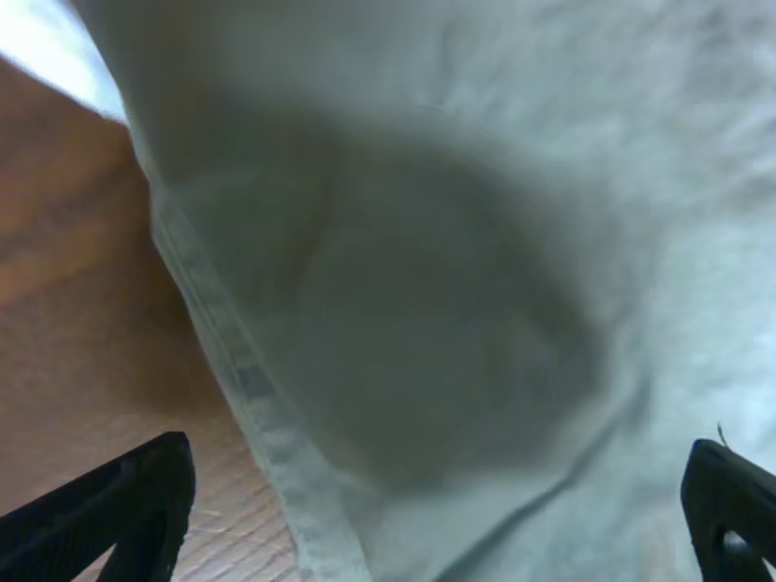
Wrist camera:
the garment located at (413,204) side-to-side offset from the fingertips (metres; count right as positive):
-0.007
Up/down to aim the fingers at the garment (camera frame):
up
